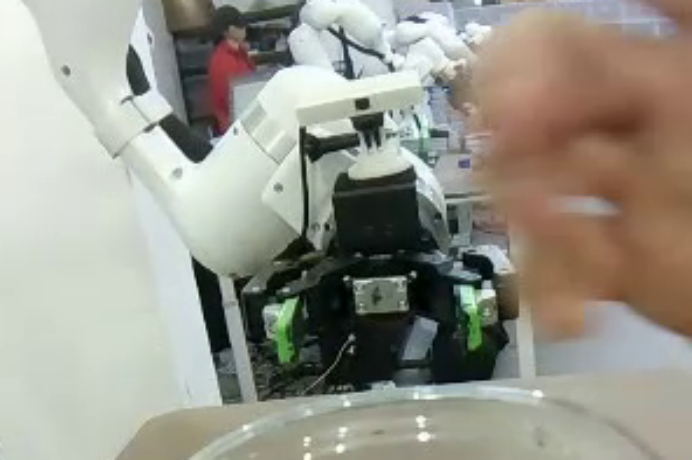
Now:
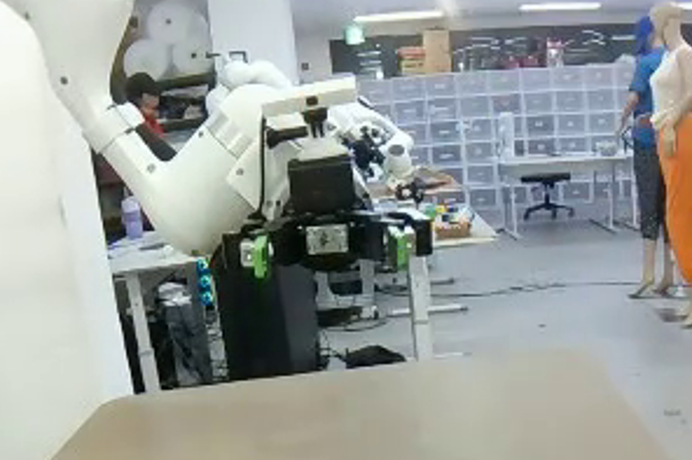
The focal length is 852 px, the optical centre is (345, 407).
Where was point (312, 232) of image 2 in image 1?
[360, 286]
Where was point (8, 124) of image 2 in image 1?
hidden
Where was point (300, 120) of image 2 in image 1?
[349, 126]
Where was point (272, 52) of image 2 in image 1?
out of view
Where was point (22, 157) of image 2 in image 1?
[82, 114]
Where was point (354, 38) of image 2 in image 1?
out of view
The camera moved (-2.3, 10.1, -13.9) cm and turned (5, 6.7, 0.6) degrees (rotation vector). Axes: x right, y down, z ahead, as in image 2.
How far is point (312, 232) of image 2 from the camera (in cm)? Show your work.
Same point in image 1: (360, 286)
Lens distortion: small
Corrected for the turn = (360, 286) rotated by (-5, -6.7, -0.6) degrees = (259, 361)
Disparity in y = 361 - 232 = 129 px
Pixels from centre = 361 - 407 = -46 px
Depth = (focal length * move down - pixels from centre * move ahead) / disparity = (852 * 10.1 - (-46) * (-13.9)) / 129 = (8605.2 - 639.4) / 129 = 7965.8 / 129 = 61.8 cm
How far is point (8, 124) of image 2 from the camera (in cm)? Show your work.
Same point in image 1: hidden, so can't triangulate
Depth by eye: about 175.8 cm
